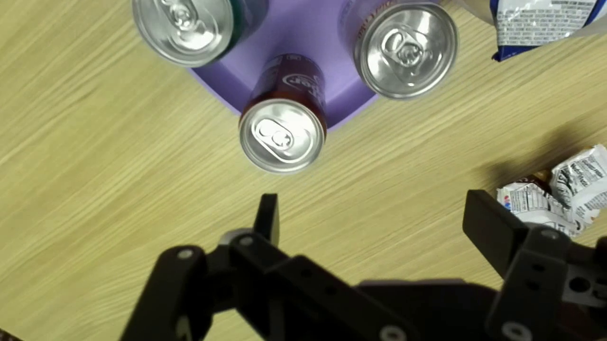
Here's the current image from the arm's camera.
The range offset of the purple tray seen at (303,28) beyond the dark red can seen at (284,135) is 6.8 cm.
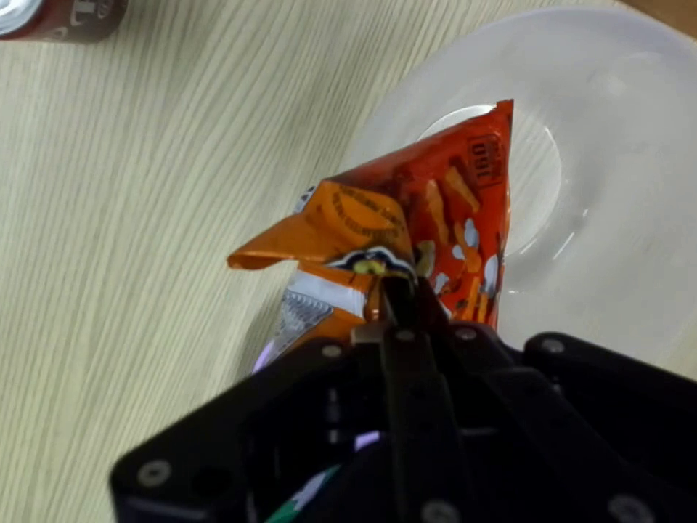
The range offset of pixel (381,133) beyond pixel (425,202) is 14.2 cm.
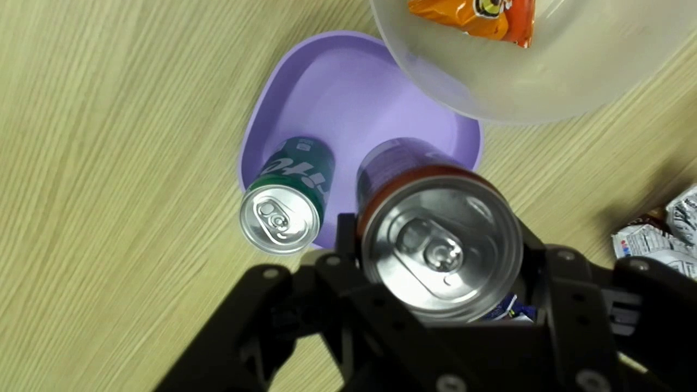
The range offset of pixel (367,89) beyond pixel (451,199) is 19.3 cm.
